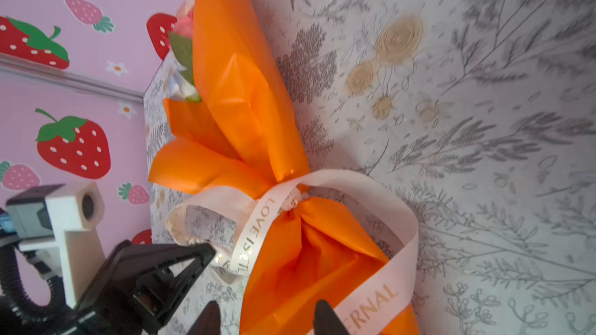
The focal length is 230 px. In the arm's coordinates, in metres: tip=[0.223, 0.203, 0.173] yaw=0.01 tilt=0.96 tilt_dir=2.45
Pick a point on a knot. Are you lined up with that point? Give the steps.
Knot: pixel (292, 201)
Where the gripper would land if lowered straight down: (373, 267)
Error right in the picture ≈ -0.068 m
Error up in the picture ≈ 0.046 m
Picture right, in the arm's axes = (cos(yaw), sin(yaw)) = (cos(0.01), sin(0.01)) = (1.000, 0.010)
Picture up, in the arm's axes = (-sin(yaw), cos(yaw)) = (-0.010, 1.000)
Move = error right · picture right + error up · picture up = -0.068 · (1.000, 0.010) + 0.046 · (-0.010, 1.000) = (-0.068, 0.045) m
Goal = tip + move = (0.223, 0.203) + (-0.068, 0.045) = (0.155, 0.248) m
Length of the move = √((-0.068)² + 0.045²) = 0.082 m
Lined up (within 0.02 m)? 0.082 ≥ 0.02, so no
